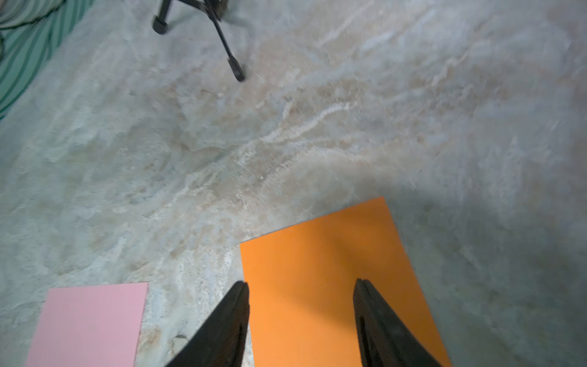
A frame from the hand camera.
Need depth of point 482,68 from the camera.
A. 173 millimeters
B. 295 millimeters
A.

How far from the camera would you say point 374,39 is?
A. 586 millimeters
B. 417 millimeters
C. 211 millimeters
D. 297 millimeters
C.

Order point 502,331 and point 378,89 by distance to the camera: which is closest?
A. point 502,331
B. point 378,89
A.

depth from camera for point 444,159
A. 83 millimeters
B. 291 millimeters
C. 156 millimeters
D. 44 millimeters
C.

